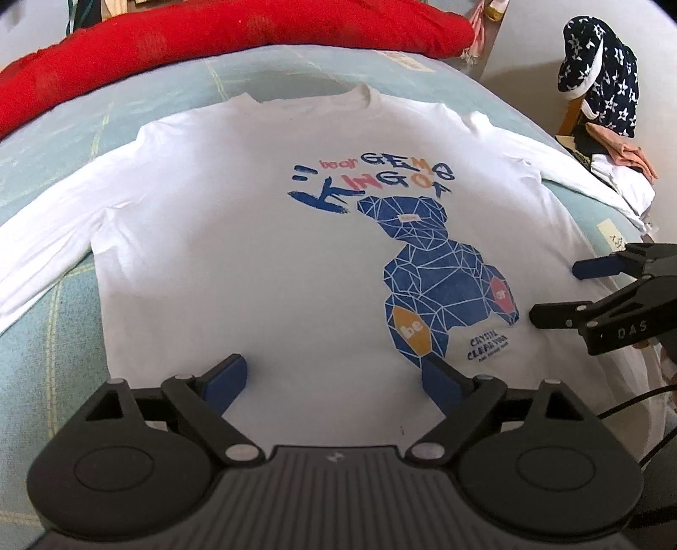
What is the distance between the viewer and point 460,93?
0.453m

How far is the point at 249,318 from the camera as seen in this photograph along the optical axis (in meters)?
0.150

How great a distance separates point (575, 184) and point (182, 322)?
472 millimetres

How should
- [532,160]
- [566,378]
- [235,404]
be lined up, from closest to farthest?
1. [235,404]
2. [566,378]
3. [532,160]

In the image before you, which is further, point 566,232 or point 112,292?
point 566,232

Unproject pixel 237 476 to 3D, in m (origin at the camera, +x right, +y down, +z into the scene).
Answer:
(-0.019, 0.038, 0.052)

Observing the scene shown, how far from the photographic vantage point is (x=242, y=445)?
63mm

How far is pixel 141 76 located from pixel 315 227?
0.471 metres

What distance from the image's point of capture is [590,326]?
12.8cm

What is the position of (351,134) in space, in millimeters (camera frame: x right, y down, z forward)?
(15, -136, 262)

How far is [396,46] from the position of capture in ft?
1.822

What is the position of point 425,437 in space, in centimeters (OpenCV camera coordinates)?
(2.1, 3.6, 6.5)

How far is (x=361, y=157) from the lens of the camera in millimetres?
241

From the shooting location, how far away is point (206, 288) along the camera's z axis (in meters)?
0.155

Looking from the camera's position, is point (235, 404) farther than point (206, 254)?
No

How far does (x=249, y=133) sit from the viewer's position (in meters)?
0.244

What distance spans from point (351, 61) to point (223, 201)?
0.432 m

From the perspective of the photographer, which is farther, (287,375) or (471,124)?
(471,124)

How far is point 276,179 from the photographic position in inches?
8.28

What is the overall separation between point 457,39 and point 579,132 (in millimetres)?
605

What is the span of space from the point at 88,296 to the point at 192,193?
0.320ft

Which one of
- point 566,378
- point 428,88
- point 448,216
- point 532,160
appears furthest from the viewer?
point 428,88

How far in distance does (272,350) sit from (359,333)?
4.4cm
